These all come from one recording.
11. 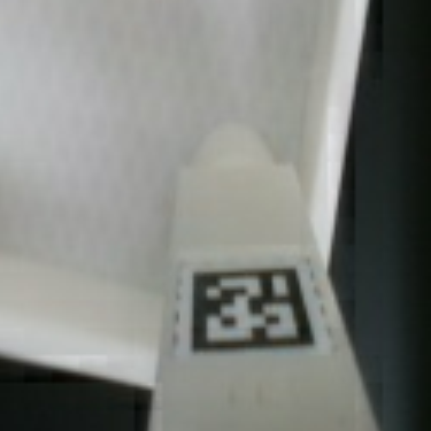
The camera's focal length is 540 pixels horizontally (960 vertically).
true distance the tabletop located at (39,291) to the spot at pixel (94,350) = 24 mm
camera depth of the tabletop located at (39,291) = 165 mm
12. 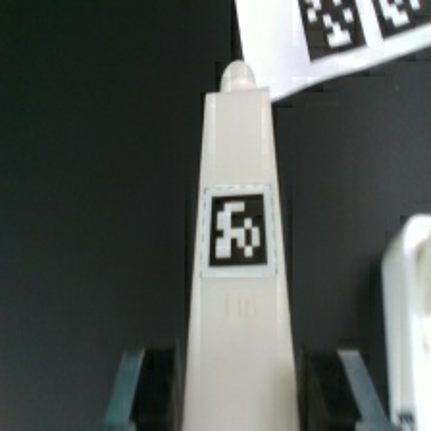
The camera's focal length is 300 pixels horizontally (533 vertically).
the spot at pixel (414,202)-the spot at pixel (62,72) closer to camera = the spot at pixel (414,202)
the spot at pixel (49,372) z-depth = 213 mm
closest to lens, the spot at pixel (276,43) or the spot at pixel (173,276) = the spot at pixel (173,276)
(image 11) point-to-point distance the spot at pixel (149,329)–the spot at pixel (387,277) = 79 mm
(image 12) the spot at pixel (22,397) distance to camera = 211 mm
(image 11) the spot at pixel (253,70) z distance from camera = 167 mm
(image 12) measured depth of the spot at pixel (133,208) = 235 mm
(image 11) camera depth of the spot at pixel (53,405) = 186 mm
